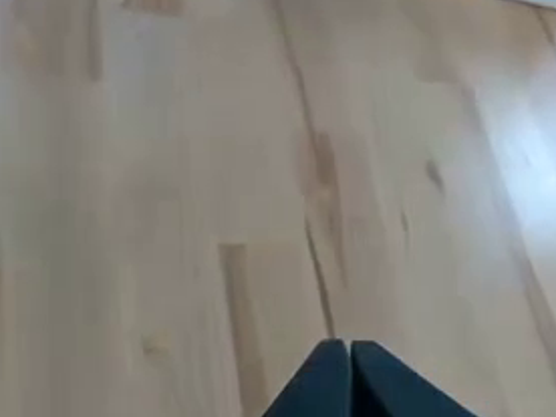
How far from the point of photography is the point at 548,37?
1.534 ft

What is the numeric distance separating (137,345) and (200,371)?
0.026 m

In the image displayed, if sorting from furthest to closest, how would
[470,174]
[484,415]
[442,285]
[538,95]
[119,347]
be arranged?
[538,95] > [470,174] > [442,285] > [484,415] > [119,347]

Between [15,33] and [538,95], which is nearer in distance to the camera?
[15,33]

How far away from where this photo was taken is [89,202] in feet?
0.893

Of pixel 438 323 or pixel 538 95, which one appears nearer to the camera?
pixel 438 323

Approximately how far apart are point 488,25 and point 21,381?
366 mm

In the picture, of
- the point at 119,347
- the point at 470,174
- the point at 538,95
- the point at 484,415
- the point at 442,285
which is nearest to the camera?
the point at 119,347

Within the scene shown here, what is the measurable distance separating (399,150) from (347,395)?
284mm

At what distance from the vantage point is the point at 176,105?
315mm

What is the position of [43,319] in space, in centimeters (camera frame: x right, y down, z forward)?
(-8.6, 4.1, 24.1)

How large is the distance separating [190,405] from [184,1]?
0.692ft

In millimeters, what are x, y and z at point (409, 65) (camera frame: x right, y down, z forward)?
(78, -84, 393)

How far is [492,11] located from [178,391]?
346 mm

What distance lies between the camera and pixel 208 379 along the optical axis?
0.252m

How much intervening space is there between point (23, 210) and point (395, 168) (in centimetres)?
18.4

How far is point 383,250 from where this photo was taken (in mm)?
316

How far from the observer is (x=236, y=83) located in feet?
1.099

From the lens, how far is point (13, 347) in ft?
0.761

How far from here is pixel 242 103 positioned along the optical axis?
330 mm

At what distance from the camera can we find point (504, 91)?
1.362 feet

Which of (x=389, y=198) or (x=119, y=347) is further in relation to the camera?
(x=389, y=198)

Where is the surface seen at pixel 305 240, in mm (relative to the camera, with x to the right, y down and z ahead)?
(13, 15, 302)
